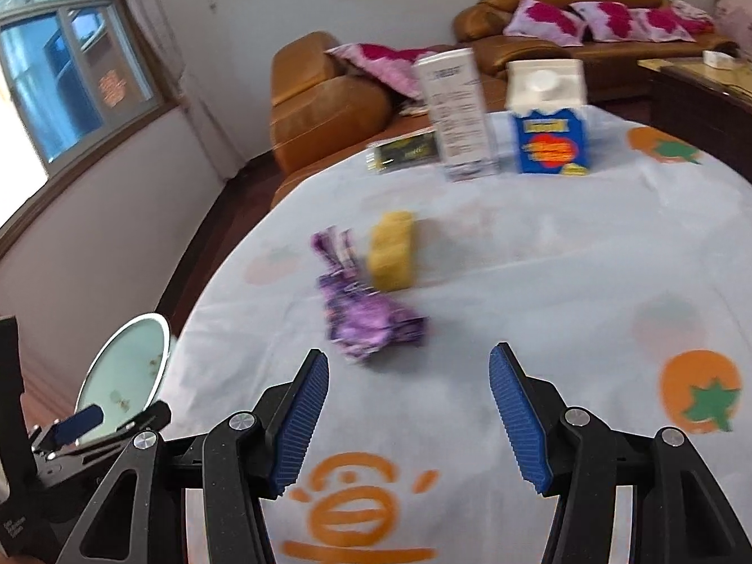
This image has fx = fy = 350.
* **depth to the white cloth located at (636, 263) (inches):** 8
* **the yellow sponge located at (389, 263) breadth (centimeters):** 3
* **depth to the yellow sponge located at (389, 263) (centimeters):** 26
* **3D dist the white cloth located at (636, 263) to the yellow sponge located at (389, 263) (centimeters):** 18
